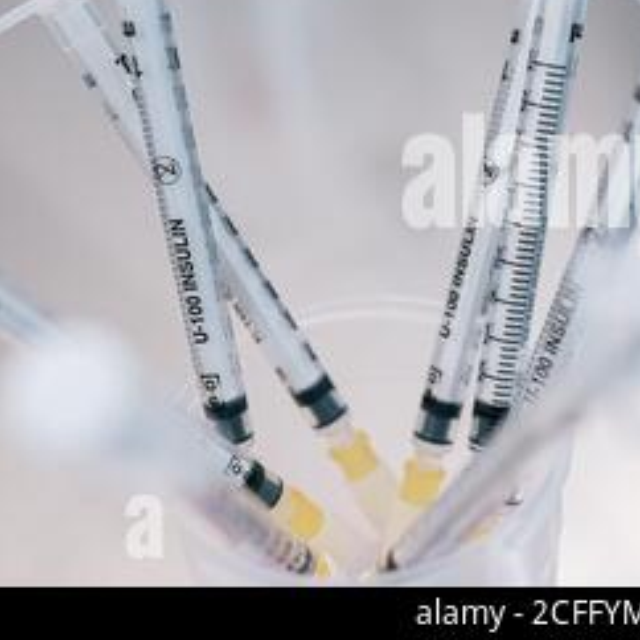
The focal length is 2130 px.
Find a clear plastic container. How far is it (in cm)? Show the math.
Pixel: (387, 413)
Endpoints: (247, 355), (554, 583)
Apparent size = sqrt((554 - 247)^2 + (583 - 355)^2) = 382 px
Real size ≈ 6.7 cm
Depth = focal length * real size / apparent size = 2130 * 6.7 / 382 = 37.4 cm
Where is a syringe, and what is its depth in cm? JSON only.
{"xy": [228, 241], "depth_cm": 34.3}
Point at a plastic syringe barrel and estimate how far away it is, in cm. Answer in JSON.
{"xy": [543, 120], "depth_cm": 33.2}
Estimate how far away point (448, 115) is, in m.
0.46
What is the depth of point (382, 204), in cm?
45.2
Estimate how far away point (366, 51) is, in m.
0.46
